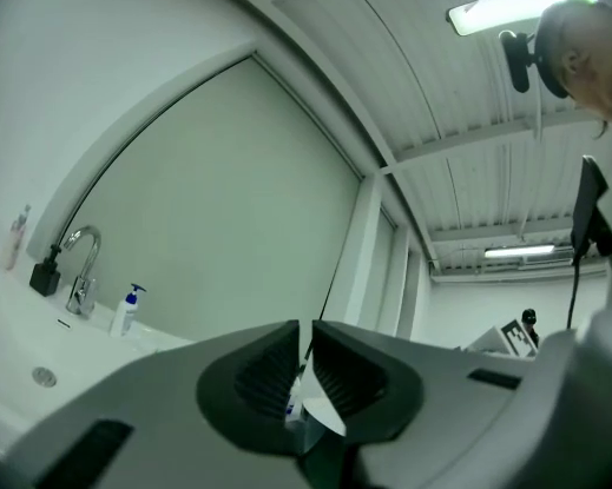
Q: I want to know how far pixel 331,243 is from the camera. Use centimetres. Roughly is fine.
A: Roughly 139 centimetres from the viewpoint.
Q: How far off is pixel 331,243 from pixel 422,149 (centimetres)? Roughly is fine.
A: My estimate is 128 centimetres.
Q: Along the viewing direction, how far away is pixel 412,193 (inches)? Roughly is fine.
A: Roughly 71 inches from the viewpoint.
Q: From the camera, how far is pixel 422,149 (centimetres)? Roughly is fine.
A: The camera is 140 centimetres from pixel 422,149.
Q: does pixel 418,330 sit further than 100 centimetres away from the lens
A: Yes
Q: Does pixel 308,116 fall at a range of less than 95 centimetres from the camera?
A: No
